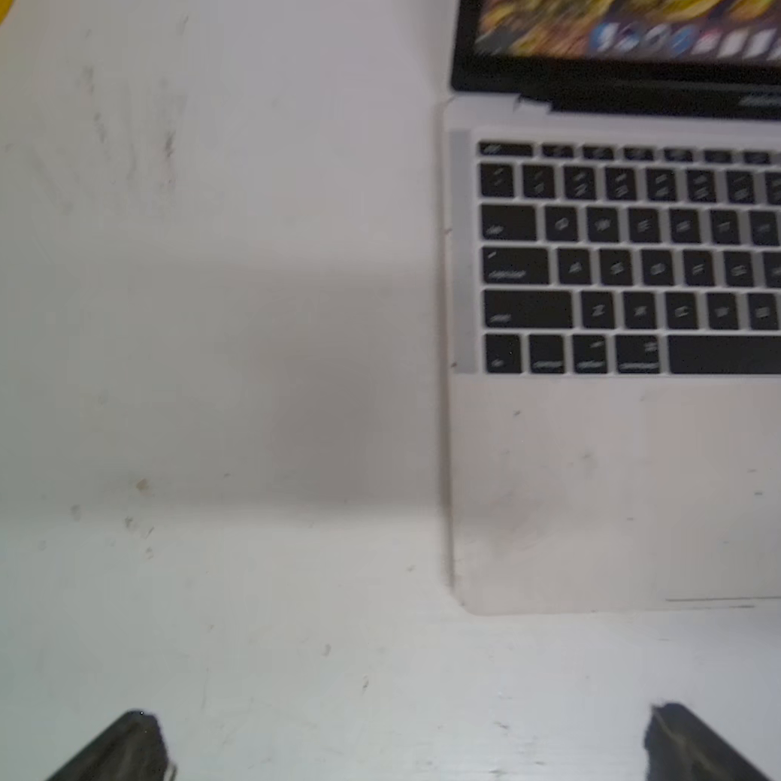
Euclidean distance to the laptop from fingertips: 9.3 in
